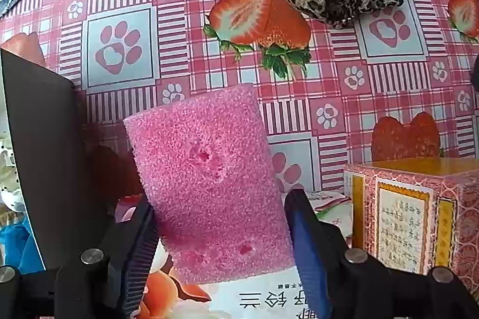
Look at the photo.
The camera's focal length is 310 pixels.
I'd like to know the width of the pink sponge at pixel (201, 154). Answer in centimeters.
My estimate is 4.7 cm.
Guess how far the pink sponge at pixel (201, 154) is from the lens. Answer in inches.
4.4 in.
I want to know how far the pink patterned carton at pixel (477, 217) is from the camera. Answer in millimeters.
It's roughly 87 mm from the lens.
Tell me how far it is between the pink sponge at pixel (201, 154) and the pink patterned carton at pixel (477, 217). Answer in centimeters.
Somewhere around 11.4 cm.
